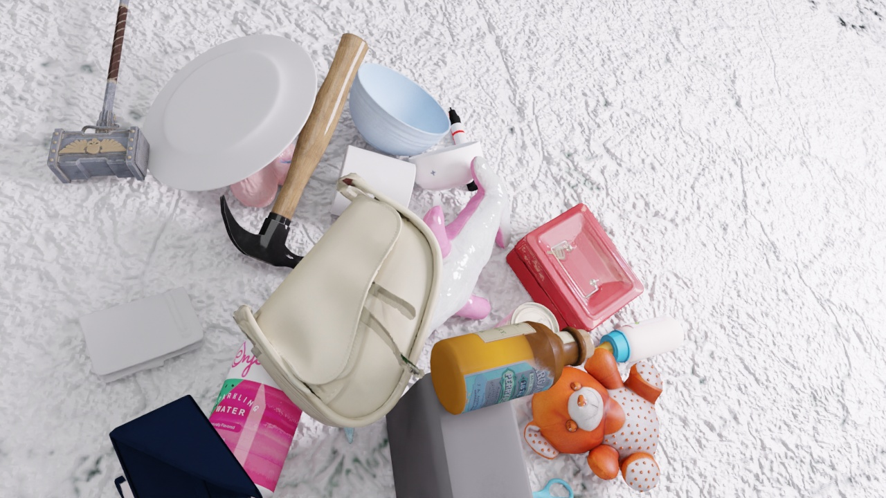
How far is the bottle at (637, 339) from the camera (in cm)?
87.5
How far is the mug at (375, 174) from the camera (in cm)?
83.9
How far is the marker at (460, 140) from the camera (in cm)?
95.0
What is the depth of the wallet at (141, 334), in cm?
69.8
